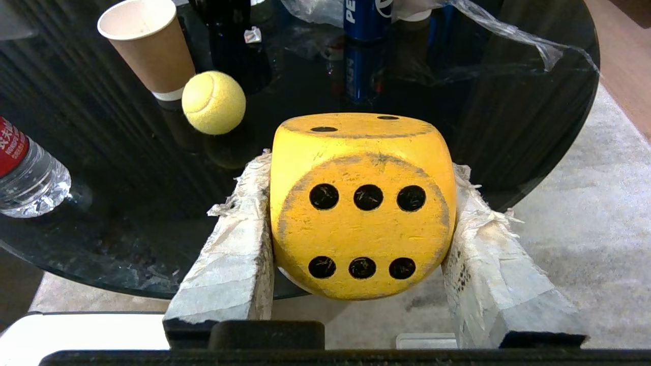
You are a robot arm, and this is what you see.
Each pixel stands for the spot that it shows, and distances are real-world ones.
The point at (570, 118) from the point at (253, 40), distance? about 16.1 in
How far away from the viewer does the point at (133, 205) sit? about 12.9 in
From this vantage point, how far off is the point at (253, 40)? about 18.2 in
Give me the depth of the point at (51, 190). about 12.5 in
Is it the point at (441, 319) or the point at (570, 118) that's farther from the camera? the point at (441, 319)
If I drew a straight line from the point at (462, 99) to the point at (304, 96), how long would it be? about 7.3 in
